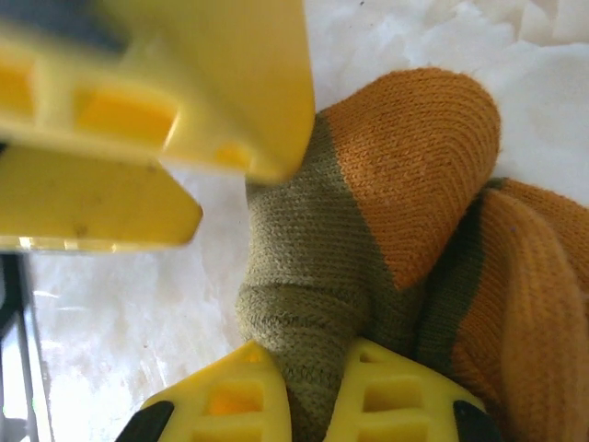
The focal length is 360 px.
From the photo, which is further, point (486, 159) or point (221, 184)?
point (221, 184)

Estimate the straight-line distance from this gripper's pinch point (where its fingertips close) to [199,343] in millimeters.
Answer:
72

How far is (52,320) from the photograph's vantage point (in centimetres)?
22.3

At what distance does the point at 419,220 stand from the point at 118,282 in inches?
6.86

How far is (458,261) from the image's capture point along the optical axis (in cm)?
8.9

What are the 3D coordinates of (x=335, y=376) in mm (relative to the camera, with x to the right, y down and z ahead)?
(8, 30, 72)

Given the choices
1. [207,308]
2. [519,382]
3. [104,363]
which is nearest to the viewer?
[519,382]

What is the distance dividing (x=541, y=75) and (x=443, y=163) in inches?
2.60

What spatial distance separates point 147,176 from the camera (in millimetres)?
116

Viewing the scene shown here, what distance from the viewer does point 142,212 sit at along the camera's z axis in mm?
113

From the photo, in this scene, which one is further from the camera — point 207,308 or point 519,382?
point 207,308

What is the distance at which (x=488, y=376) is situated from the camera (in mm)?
79

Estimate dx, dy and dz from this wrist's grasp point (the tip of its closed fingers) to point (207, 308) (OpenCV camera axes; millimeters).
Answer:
(-38, 1, 62)

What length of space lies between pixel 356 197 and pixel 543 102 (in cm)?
7.3

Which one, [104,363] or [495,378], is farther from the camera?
[104,363]

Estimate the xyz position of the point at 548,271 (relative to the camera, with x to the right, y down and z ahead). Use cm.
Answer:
(4.9, 0.9, 7.0)

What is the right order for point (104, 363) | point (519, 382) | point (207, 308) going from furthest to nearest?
1. point (104, 363)
2. point (207, 308)
3. point (519, 382)

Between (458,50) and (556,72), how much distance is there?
1.29 inches

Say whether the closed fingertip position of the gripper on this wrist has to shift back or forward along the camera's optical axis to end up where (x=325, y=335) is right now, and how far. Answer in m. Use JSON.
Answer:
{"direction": "back", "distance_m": 0.019}

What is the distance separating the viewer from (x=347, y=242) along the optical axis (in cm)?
8.1

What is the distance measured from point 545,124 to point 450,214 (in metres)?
0.06

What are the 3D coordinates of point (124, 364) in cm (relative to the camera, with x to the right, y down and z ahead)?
(-8.2, 6.7, 17.3)

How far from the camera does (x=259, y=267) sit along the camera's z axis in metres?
0.09

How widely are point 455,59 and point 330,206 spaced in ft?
0.28

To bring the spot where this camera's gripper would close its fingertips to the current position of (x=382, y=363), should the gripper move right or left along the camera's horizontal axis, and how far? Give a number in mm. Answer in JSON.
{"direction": "right", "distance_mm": 18}

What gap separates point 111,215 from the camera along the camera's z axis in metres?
0.11

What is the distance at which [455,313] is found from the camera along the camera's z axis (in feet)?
0.29
